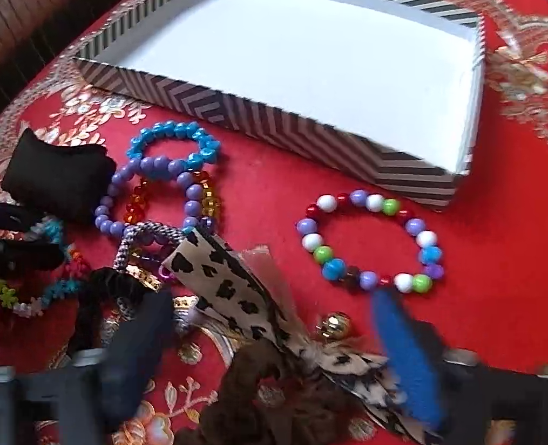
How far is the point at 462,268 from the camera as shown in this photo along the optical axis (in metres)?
0.159

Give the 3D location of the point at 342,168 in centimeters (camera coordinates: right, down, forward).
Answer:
(4.0, -3.1, 18.9)

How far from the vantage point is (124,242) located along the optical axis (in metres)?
0.162

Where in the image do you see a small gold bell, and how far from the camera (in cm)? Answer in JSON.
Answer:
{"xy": [333, 326], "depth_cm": 14.3}

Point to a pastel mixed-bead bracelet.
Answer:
(333, 267)

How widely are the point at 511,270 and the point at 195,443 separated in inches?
7.27

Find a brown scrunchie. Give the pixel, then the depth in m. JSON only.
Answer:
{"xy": [266, 431], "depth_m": 0.113}

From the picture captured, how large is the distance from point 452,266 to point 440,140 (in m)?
0.089

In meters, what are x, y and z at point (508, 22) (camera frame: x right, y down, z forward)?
(0.271, -0.223, 0.257)

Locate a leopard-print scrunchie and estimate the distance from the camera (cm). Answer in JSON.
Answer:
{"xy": [223, 280], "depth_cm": 12.9}

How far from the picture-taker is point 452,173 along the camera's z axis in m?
0.145

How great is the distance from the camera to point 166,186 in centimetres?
19.9

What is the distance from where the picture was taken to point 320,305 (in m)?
0.159

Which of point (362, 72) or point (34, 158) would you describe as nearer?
point (34, 158)

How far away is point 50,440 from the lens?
12.6cm

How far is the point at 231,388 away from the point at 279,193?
111mm

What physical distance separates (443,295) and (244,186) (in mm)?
128

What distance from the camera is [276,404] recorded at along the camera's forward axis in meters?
0.138

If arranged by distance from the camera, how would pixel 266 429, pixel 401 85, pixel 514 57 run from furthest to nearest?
pixel 514 57 > pixel 401 85 > pixel 266 429

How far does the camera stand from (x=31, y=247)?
6.01 inches

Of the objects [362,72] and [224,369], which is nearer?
[224,369]
